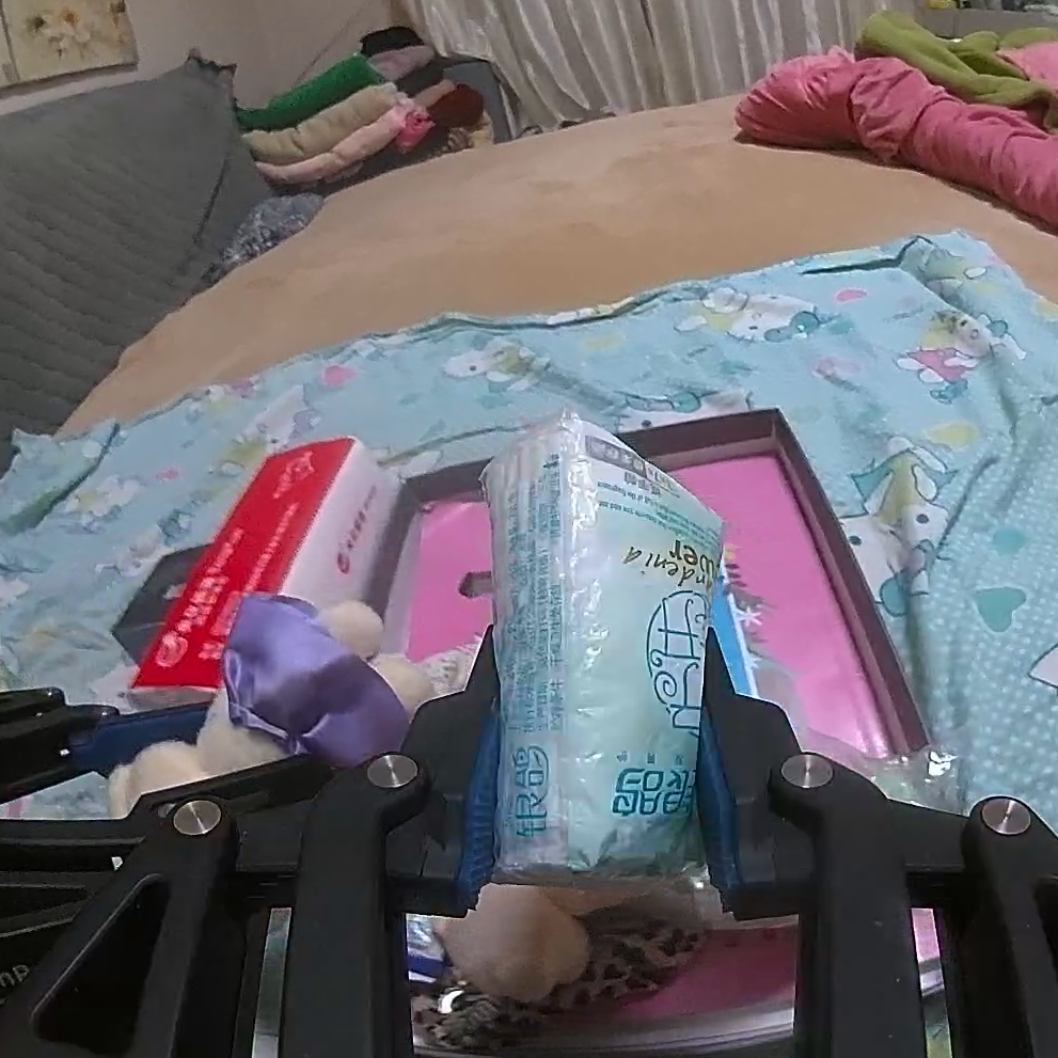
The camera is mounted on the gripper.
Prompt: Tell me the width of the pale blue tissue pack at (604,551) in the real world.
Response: 32 mm

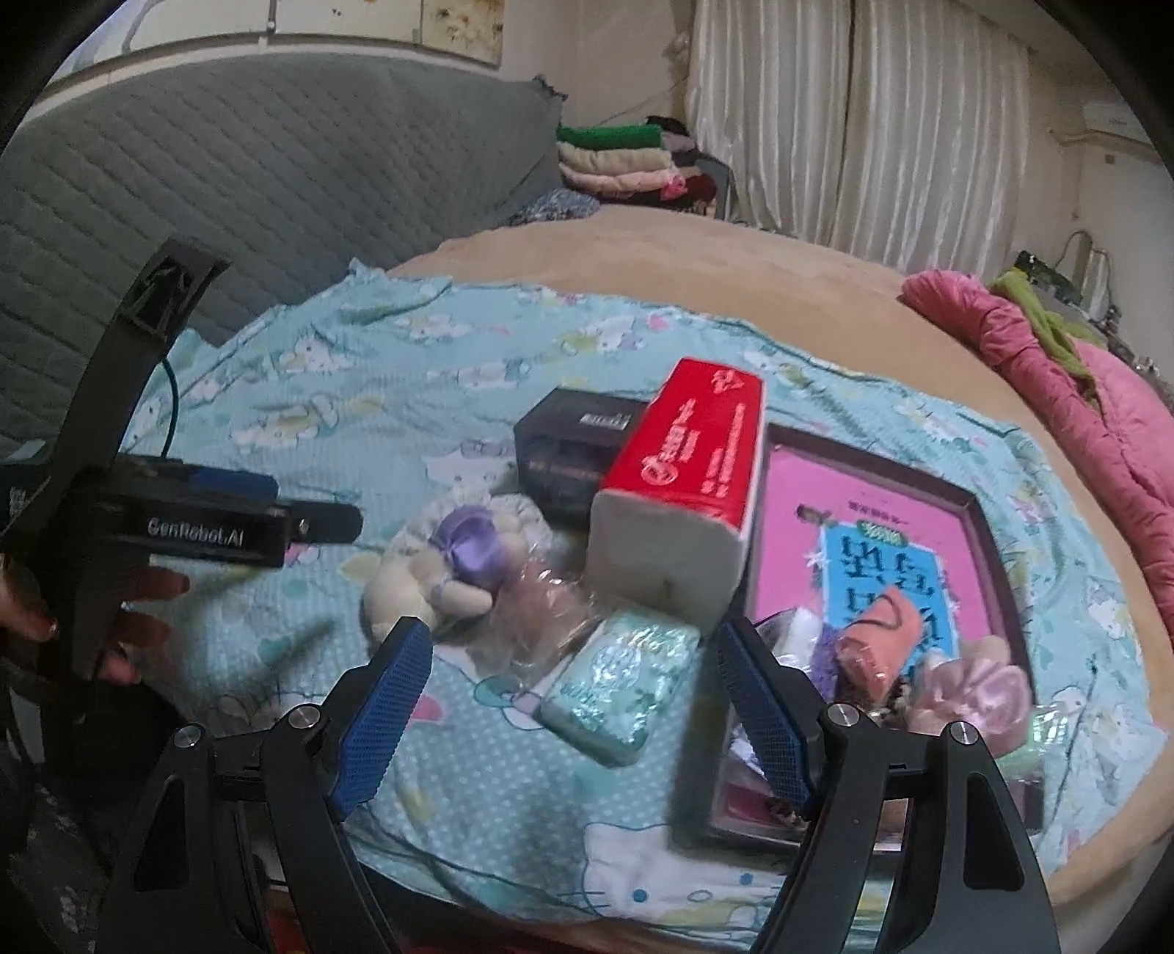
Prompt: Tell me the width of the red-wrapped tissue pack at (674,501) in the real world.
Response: 72 mm

